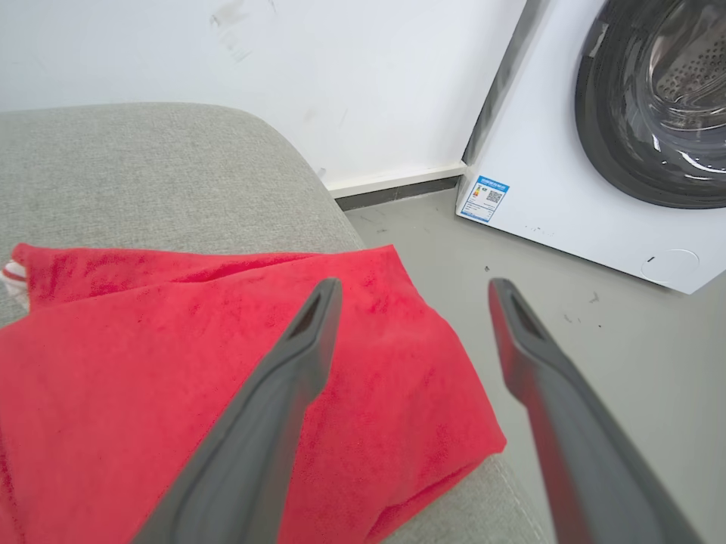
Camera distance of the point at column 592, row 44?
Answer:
Roughly 527 millimetres.
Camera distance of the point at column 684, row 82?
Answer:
Roughly 540 millimetres.
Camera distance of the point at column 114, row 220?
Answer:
Roughly 238 millimetres.
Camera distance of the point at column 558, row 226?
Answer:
Roughly 816 millimetres.
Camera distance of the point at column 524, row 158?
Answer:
Roughly 725 millimetres.
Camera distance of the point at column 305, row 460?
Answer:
Roughly 145 millimetres.
